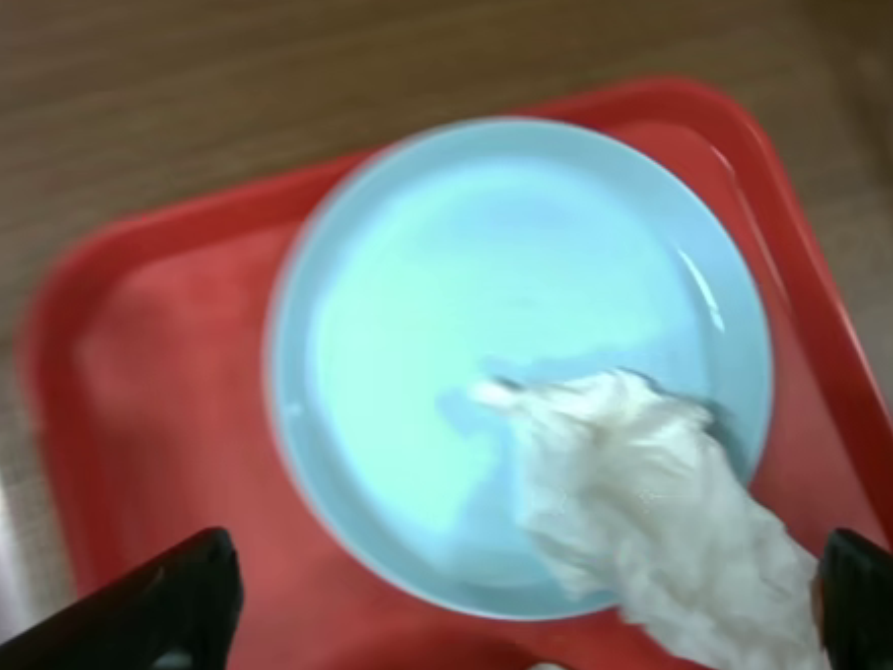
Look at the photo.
Query: Quick check: fingertips to the light blue bowl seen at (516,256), along the approach axis, how far? Answer in inches.
Result: In the gripper's forward direction, the gap from the tips to the light blue bowl measures 7.2 inches.
